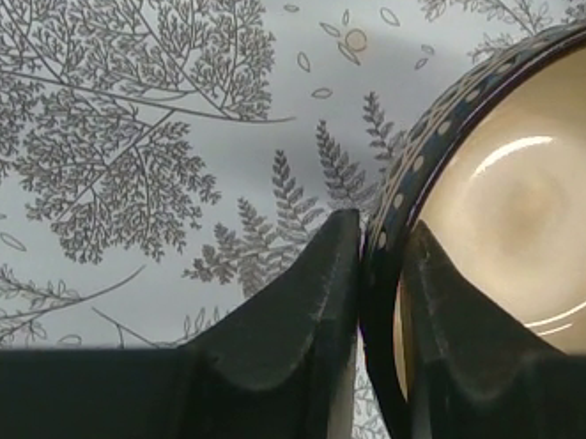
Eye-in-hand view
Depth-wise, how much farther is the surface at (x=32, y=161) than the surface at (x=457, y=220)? 5.9 centimeters.
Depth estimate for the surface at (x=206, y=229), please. 24.5 centimeters.
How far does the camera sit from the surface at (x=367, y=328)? 13.0 centimeters.
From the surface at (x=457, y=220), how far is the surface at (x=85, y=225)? 12.8 centimeters.
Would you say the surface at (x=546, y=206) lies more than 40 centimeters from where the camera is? No.
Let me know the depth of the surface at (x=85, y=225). 24.1 centimeters.
